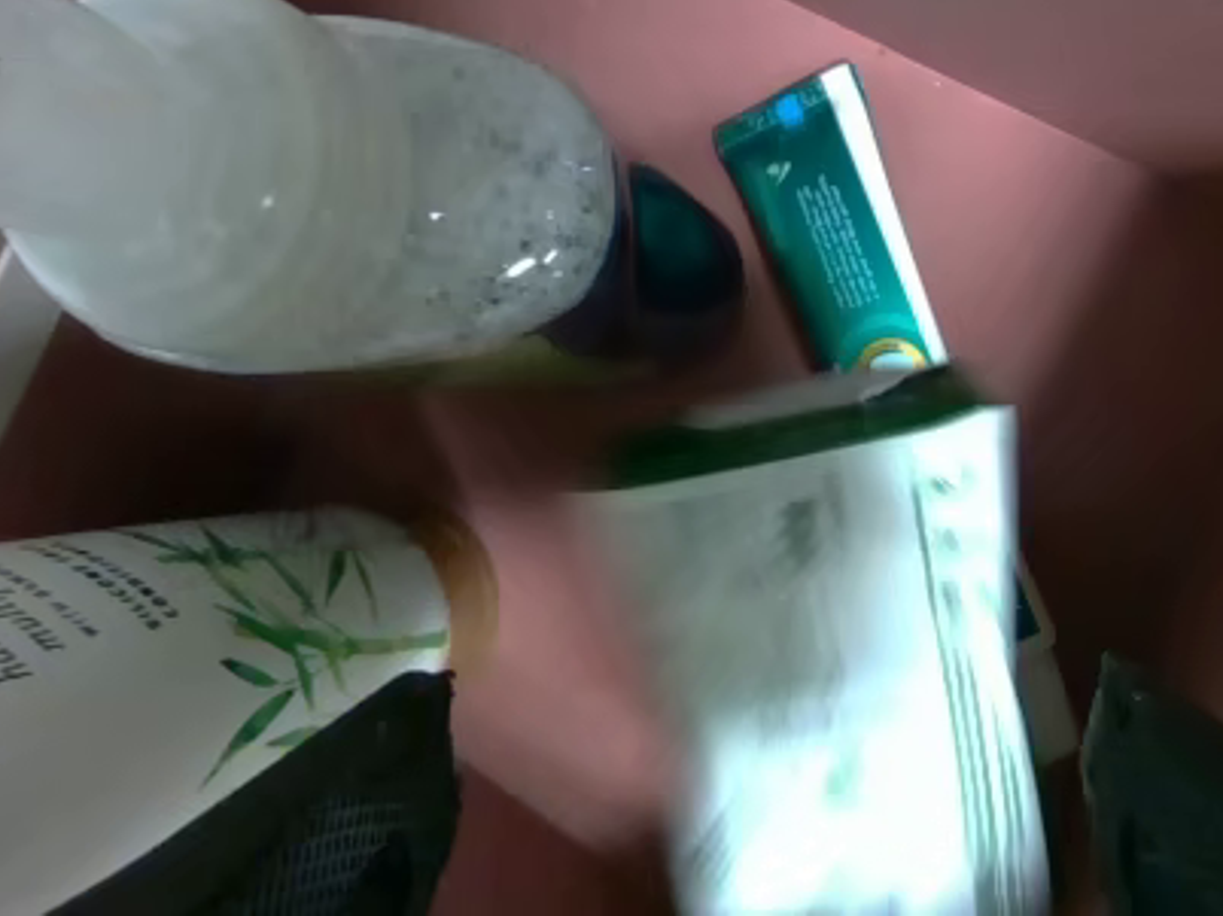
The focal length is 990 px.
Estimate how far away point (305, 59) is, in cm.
10.3
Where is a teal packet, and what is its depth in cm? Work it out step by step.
Position in the image: (798, 141)
Edges: (780, 93), (871, 367)
Span in the image = √((871 − 780)² + (367 − 93)²) = 289 px
True span ≈ 6.2 cm
Distance from the camera = focal length × true span / span in the image = 990 × 6.2 / 289 = 21.2 cm
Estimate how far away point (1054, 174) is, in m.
0.207
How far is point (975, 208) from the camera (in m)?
0.211
